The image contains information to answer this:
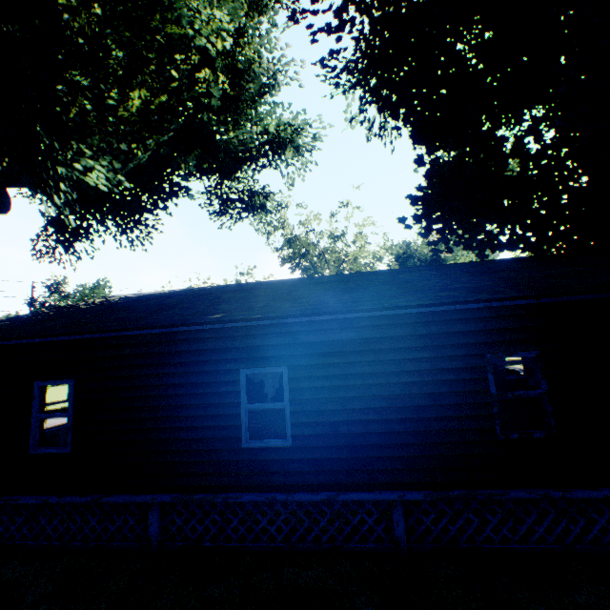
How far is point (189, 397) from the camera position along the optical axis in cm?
666

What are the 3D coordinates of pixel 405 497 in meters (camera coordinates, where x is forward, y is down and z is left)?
(5.74, 3.61, -1.89)

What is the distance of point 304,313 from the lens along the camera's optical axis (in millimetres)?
5297

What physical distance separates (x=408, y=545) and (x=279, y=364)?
4194mm

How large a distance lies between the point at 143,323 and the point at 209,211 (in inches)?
1040

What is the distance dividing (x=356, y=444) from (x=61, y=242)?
3159 cm

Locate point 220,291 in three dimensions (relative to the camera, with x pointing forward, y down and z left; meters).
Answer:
(10.34, -0.47, 2.86)

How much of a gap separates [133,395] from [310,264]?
90.3 feet

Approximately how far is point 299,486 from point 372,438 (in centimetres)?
174

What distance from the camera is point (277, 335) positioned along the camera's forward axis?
21.7 feet

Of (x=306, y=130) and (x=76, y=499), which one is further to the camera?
(x=306, y=130)

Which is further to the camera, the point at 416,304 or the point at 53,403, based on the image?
the point at 53,403

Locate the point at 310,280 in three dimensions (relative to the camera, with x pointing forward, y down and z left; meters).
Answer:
(10.70, -0.85, -0.18)

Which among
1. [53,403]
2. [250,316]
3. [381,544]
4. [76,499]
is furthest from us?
[53,403]

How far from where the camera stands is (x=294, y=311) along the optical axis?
556 centimetres

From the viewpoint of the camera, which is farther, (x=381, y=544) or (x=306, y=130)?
(x=306, y=130)

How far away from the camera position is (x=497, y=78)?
27.9ft

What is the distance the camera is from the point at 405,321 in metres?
6.33

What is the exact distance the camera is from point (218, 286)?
12227 mm

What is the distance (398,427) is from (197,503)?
4.48 m

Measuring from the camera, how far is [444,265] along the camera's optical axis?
1112 centimetres

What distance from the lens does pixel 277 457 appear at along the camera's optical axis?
6242 millimetres

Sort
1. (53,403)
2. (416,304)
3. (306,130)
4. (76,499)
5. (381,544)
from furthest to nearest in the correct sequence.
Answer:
(306,130) > (53,403) > (76,499) > (381,544) > (416,304)
